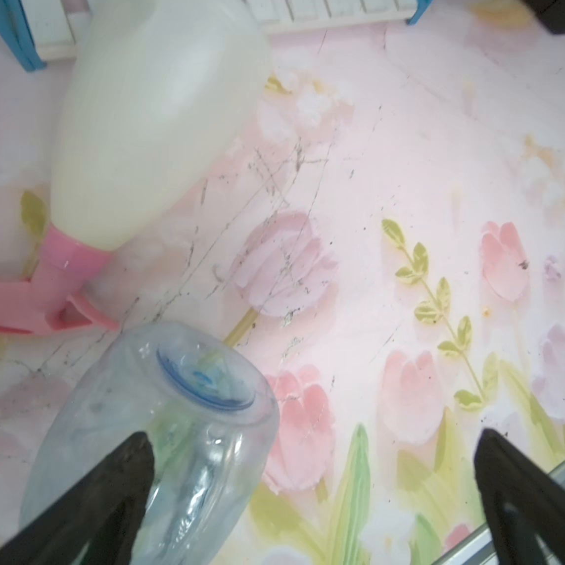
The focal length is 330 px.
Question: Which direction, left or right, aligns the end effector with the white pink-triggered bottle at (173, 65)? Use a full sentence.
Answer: To bring the tool in line with the white pink-triggered bottle at (173, 65), nudge it left.

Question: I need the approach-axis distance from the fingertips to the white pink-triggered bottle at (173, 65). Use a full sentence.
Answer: In the pointing direction, the distance still to close between the jaws and the white pink-triggered bottle at (173, 65) is 10.6 centimetres.

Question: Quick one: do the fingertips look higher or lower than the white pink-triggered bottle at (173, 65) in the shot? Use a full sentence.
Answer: The fingertips are lower in the shot.

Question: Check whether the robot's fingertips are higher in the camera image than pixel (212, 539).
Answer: Yes.

